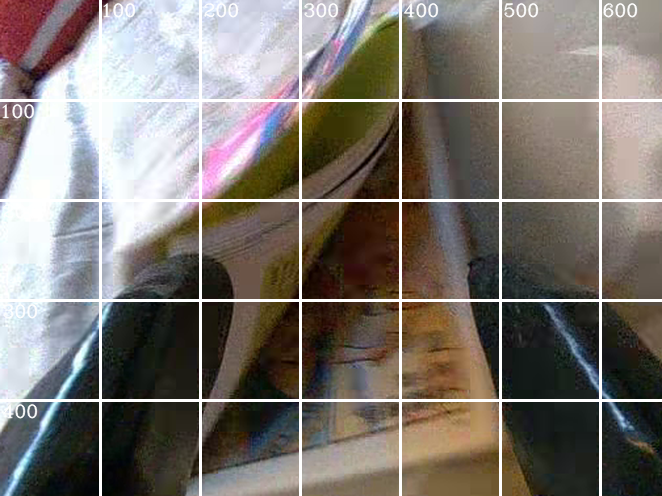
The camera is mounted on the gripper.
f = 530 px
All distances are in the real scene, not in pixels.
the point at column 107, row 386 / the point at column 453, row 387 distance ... 8.9 centimetres
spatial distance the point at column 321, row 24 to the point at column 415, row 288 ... 23.1 centimetres
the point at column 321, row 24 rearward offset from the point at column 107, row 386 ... 26.1 centimetres
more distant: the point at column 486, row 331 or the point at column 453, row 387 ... The point at column 453, row 387
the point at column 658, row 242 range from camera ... 11.6 centimetres
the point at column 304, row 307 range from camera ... 17.6 centimetres
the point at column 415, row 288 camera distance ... 15.2 centimetres
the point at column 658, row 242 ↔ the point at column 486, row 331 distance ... 5.2 centimetres
